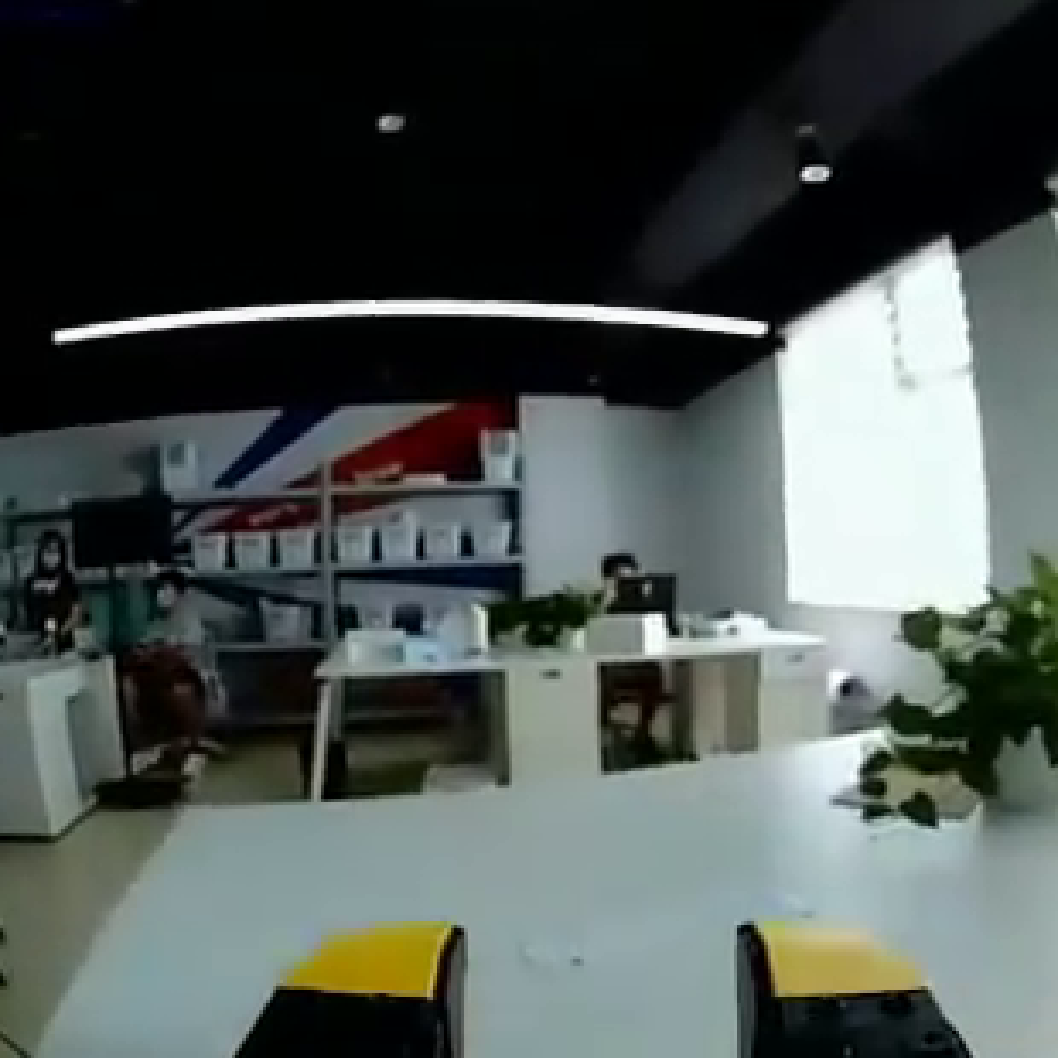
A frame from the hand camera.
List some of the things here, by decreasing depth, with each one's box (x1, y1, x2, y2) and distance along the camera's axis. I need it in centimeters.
white storage bin: [481, 430, 519, 485], 470.4 cm
white storage bin: [420, 522, 464, 560], 457.6 cm
white storage bin: [379, 519, 420, 563], 448.7 cm
white storage bin: [334, 526, 375, 563], 439.0 cm
white storage bin: [263, 604, 314, 642], 425.0 cm
white storage bin: [232, 532, 273, 570], 420.7 cm
white storage bin: [191, 532, 229, 573], 412.0 cm
laptop: [611, 573, 676, 621], 390.9 cm
green potted plant: [488, 587, 604, 648], 347.2 cm
white cabinet: [502, 655, 601, 785], 314.4 cm

